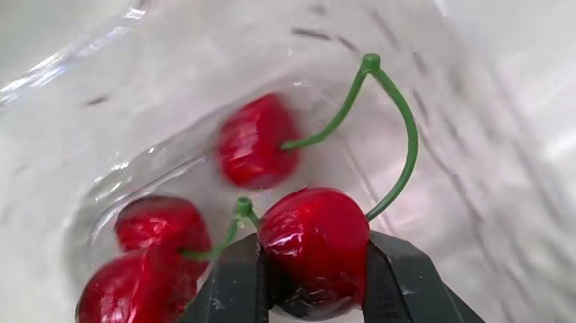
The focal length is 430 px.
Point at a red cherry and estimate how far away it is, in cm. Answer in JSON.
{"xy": [254, 163], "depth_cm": 12.8}
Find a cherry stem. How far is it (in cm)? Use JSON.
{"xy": [244, 204], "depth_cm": 13.7}
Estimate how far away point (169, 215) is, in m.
0.129
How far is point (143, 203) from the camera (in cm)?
13.3
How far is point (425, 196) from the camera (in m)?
0.138
